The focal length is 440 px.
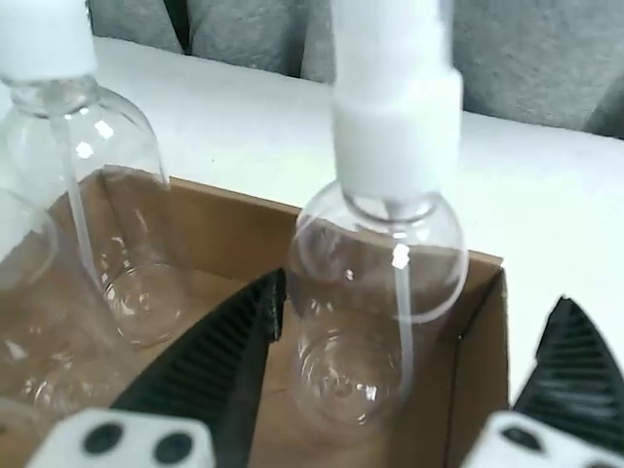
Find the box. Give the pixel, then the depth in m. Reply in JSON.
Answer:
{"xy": [234, 219], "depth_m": 0.165}

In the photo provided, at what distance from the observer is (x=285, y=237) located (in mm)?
165

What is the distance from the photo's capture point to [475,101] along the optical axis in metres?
0.273

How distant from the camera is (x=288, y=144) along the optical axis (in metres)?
0.269

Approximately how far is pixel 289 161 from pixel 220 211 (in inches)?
4.09

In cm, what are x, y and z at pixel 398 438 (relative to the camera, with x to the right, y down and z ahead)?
(2.6, 7.0, 15.1)

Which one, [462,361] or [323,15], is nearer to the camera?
[462,361]

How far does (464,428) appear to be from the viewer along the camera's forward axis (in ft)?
0.451

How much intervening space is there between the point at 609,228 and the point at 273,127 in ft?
0.654

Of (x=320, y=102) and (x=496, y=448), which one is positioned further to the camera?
(x=320, y=102)

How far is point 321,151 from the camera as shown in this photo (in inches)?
10.46

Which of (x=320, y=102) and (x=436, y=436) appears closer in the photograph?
(x=436, y=436)

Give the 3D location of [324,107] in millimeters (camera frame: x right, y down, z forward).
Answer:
(2, -85, 296)

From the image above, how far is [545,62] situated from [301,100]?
148 millimetres

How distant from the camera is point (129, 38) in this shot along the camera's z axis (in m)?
0.334

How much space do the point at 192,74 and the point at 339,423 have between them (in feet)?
0.863

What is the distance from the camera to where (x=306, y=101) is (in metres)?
0.300

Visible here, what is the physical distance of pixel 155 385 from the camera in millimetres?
87
